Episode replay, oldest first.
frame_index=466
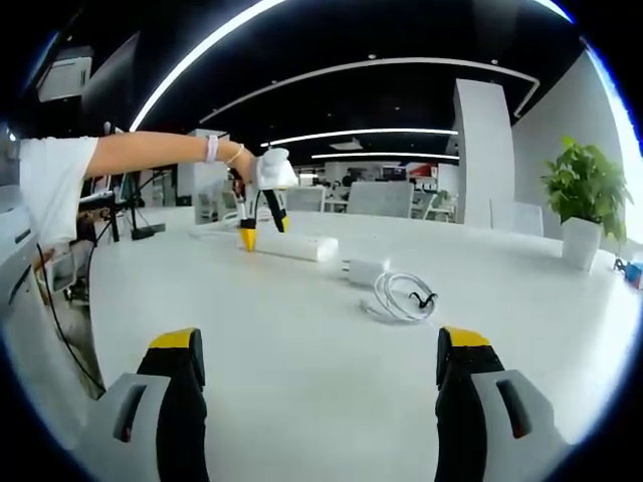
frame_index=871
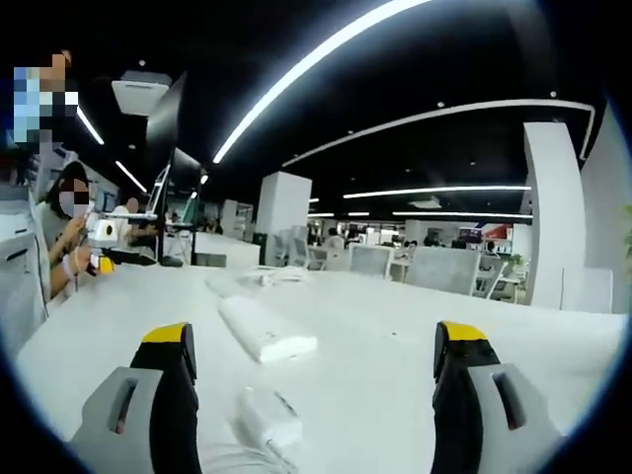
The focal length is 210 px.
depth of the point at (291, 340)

25.4 cm

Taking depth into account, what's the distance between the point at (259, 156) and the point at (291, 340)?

480.4 cm

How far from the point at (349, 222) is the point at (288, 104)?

326.3 cm

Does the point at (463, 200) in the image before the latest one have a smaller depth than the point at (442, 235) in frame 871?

yes

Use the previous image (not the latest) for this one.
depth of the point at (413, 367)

12.5 cm

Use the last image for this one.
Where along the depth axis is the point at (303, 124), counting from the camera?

309.7 cm

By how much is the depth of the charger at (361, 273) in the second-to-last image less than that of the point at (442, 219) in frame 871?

387.4 cm

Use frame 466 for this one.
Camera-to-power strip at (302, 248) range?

38.1 cm

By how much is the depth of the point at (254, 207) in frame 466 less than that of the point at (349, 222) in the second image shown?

477.4 cm

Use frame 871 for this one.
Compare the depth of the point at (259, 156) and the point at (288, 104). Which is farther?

the point at (259, 156)

